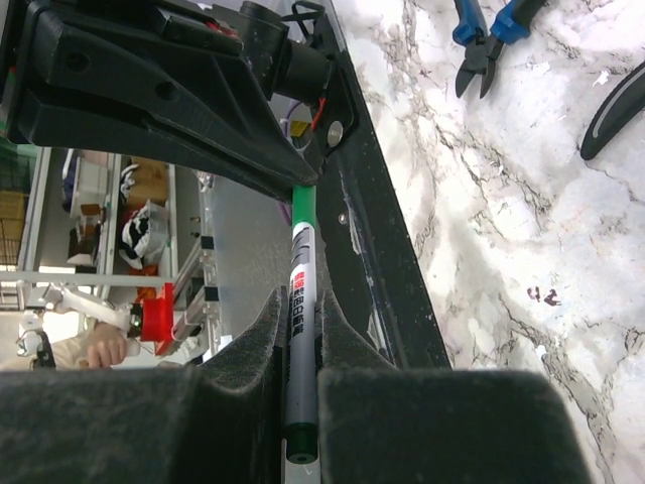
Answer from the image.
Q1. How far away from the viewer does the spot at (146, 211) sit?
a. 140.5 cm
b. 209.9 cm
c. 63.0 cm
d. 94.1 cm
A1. b

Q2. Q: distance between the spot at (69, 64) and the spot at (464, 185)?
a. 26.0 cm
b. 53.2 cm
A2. a

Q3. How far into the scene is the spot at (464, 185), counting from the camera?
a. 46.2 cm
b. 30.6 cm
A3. b

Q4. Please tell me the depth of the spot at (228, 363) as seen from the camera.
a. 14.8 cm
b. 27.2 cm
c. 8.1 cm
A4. c

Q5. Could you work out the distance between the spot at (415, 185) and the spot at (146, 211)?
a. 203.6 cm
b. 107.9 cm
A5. a

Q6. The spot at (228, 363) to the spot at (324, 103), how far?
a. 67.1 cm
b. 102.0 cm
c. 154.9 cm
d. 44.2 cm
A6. d

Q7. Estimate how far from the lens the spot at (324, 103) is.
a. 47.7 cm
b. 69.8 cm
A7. a

